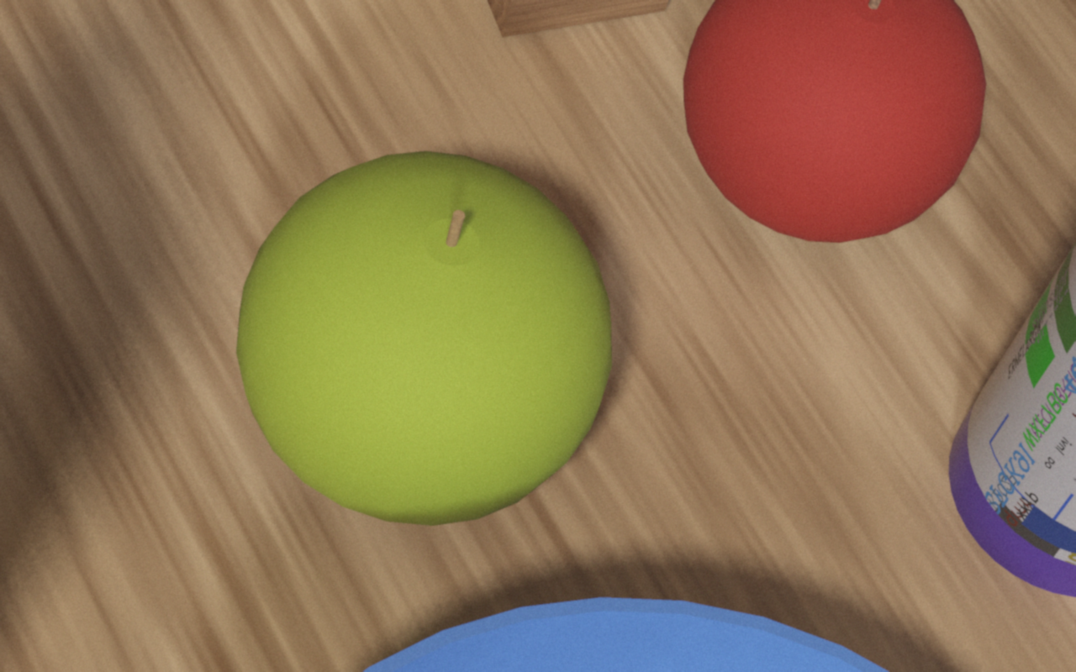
measured distance the spot at pixel x=247, y=240 to the spot at pixel x=586, y=297 (millimeters)	109
nearer item, the spot at pixel x=410, y=186 vs the spot at pixel x=456, y=150	spot at pixel x=410, y=186
d(the spot at pixel x=180, y=302, the spot at pixel x=808, y=142) (millimeters)	155
